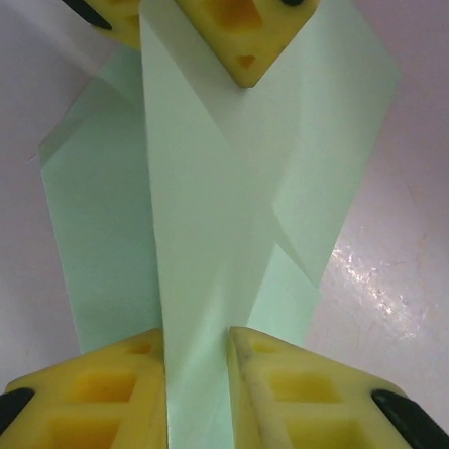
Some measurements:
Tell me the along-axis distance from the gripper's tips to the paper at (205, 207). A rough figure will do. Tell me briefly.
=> Still 0.03 meters.
